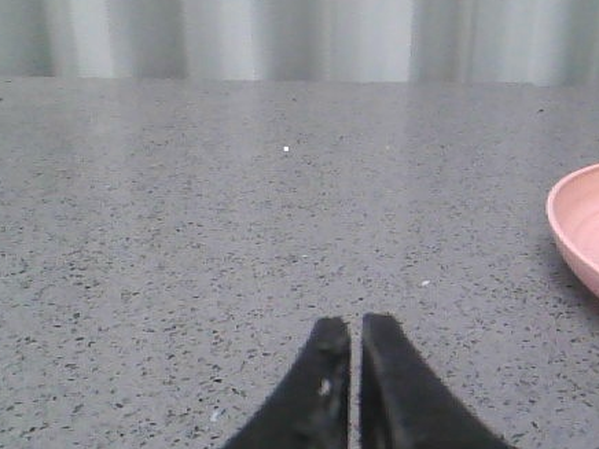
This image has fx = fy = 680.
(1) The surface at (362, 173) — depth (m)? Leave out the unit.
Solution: 0.446
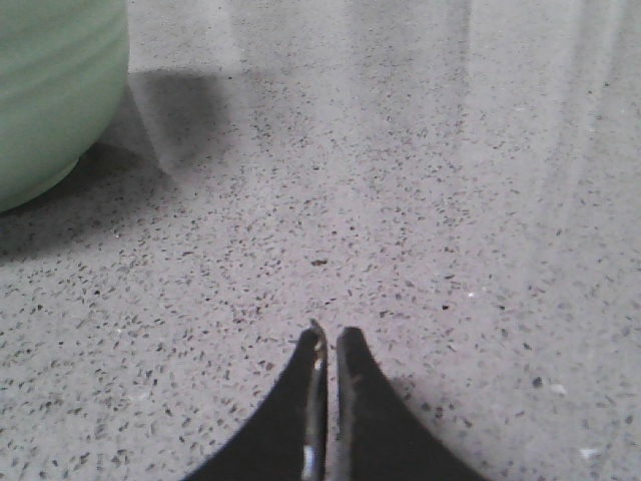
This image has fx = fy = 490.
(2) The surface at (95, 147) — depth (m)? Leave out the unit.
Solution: 0.279
